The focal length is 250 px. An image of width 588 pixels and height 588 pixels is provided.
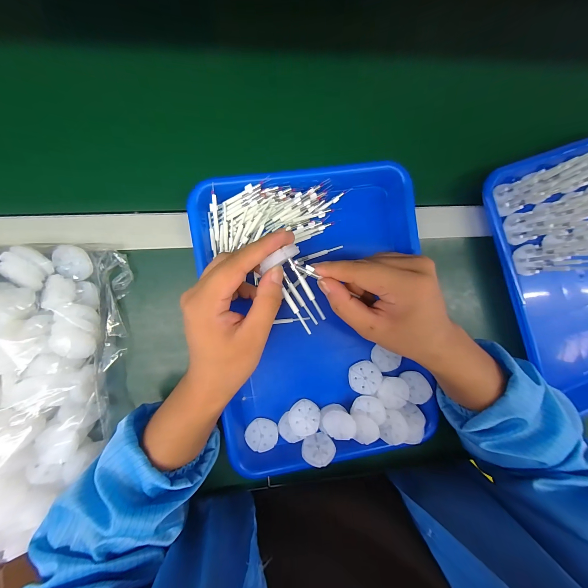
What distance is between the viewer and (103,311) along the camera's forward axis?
0.894 feet

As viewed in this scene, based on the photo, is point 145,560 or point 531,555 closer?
point 531,555

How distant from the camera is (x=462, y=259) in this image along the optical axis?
0.327 m

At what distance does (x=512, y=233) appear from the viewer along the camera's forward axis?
0.317m

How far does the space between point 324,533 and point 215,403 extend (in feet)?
0.603

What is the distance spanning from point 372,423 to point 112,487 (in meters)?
0.255

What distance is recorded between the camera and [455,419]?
0.268 m

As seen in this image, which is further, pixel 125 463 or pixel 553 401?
pixel 553 401

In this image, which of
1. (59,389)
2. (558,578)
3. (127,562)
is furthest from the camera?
(59,389)

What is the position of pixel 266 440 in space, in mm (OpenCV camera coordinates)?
(-33, 174, 298)

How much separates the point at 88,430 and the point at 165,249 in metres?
0.214

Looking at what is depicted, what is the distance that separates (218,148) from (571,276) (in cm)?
79.1

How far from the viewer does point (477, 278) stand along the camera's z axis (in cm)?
33.4

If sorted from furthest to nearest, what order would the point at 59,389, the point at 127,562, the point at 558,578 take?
the point at 59,389
the point at 127,562
the point at 558,578

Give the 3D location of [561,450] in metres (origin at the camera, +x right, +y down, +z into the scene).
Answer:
(0.247, 0.144, 0.232)

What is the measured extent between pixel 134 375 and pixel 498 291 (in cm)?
47.3

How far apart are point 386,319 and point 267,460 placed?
223 mm

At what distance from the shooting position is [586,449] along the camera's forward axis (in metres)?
0.241

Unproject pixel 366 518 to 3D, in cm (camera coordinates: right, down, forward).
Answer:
(7.5, 23.4, 26.1)

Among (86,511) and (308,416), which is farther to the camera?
(308,416)

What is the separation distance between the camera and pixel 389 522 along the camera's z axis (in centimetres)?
25.2

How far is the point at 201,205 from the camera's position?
26.7cm

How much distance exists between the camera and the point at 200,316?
188mm
